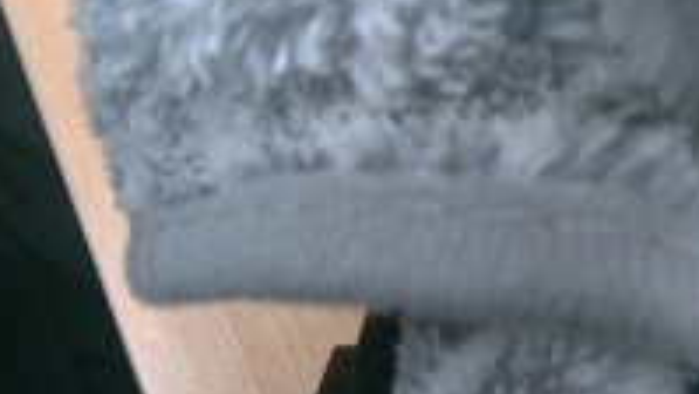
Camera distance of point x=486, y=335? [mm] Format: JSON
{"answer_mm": 64}

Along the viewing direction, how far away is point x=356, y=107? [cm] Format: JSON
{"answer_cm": 6.5}

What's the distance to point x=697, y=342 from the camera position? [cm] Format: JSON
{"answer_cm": 5.6}

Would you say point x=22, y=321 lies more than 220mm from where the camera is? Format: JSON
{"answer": true}

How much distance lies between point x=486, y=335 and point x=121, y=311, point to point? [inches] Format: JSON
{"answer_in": 5.7}

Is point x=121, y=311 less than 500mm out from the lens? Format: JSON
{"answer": true}

